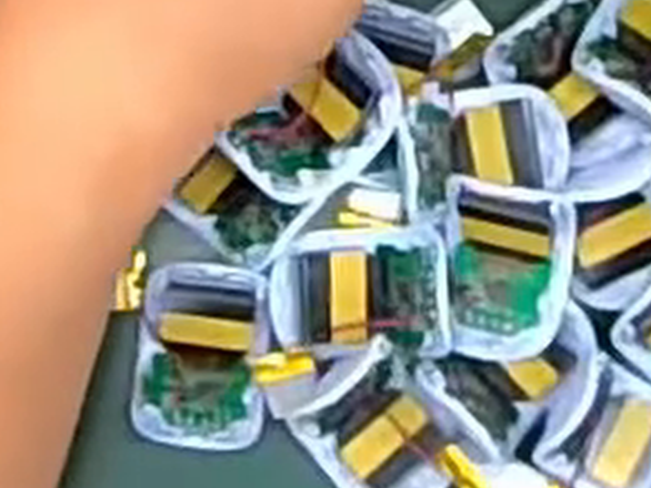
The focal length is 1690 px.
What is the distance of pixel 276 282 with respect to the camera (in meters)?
0.39

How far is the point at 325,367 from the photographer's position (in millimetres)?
392

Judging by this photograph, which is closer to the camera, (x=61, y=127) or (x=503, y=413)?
(x=61, y=127)

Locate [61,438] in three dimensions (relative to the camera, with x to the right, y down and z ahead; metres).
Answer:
(-0.054, 0.040, 0.346)

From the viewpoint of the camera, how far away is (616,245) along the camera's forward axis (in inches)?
16.05

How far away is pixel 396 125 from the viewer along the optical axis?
15.07 inches

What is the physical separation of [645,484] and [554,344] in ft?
0.13

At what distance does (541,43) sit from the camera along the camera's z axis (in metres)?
0.40

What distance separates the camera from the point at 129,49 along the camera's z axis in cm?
30.2

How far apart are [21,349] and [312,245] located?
0.301 ft

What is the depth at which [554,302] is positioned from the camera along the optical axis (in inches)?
15.49

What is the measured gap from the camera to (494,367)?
1.321 feet

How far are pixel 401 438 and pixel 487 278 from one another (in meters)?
0.04

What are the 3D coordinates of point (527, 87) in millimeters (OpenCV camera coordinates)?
(48, -37, 401)

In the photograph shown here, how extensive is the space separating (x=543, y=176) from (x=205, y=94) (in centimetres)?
11.3

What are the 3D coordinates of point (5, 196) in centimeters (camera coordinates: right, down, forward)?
(-5.9, -0.9, 30.9)

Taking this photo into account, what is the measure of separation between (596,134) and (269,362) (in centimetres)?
9.5

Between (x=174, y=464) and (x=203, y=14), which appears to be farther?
(x=174, y=464)

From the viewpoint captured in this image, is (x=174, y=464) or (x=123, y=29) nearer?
(x=123, y=29)

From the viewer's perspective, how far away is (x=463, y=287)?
39.6cm

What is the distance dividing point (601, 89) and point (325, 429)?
0.10m
